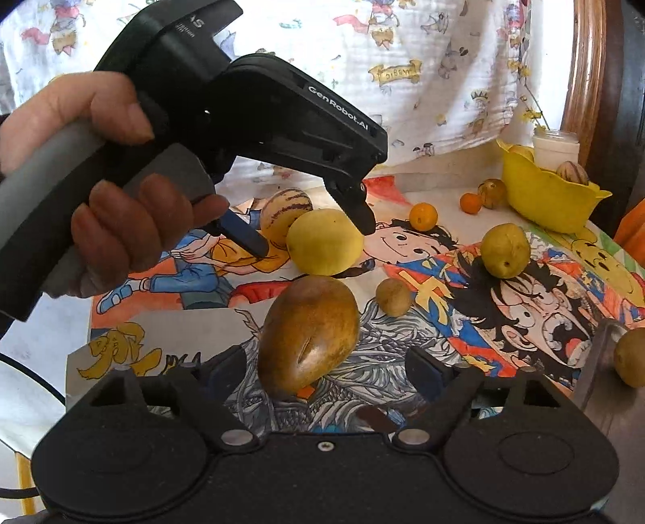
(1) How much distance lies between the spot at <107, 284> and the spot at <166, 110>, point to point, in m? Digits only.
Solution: 0.076
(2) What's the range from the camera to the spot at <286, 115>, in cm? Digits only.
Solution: 11.4
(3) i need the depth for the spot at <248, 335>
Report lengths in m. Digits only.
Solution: 0.190
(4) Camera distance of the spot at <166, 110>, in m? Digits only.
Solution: 0.102
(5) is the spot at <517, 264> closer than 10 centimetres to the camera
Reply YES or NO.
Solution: NO
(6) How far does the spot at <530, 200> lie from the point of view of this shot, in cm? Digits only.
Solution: 36.7
